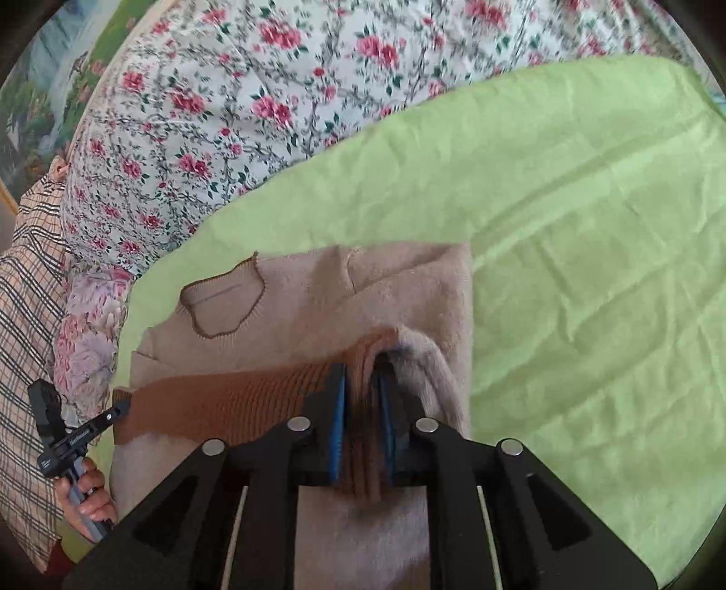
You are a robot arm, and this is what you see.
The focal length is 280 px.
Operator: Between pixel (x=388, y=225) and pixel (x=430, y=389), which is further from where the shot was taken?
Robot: pixel (x=388, y=225)
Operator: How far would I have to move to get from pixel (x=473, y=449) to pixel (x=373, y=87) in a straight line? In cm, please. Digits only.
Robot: 35.1
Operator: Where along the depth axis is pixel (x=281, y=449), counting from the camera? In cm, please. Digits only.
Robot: 6.7
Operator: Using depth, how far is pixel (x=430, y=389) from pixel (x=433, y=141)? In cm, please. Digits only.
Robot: 22.6
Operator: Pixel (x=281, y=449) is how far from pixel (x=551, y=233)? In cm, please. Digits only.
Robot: 18.4
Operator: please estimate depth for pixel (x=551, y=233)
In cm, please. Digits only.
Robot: 14.6
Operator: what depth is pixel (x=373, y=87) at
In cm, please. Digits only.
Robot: 25.9
